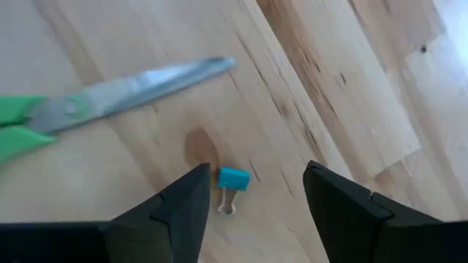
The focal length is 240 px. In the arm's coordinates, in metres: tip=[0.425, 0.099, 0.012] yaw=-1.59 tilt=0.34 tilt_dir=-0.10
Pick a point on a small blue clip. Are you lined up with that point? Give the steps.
Small blue clip: at (234, 179)
Spot straight below the gripper: (257, 166)
Error right in the picture ≈ -0.013 m
Error up in the picture ≈ -0.006 m
Picture right, in the arm's axes = (cos(yaw), sin(yaw)) = (cos(-1.59), sin(-1.59)) = (-0.019, -1.000)
Picture up, in the arm's axes = (-sin(yaw), cos(yaw)) = (1.000, -0.019)
Move = error right · picture right + error up · picture up = -0.013 · (-0.019, -1.000) + (-0.006) · (1.000, -0.019) = (-0.006, 0.013) m
New position = tip + move = (0.425, 0.099) + (-0.006, 0.013) = (0.419, 0.112) m
Distance to move = √((-0.006)² + 0.013²) = 0.014 m
Lined up (within 0.02 m)? 0.014 < 0.02, so yes
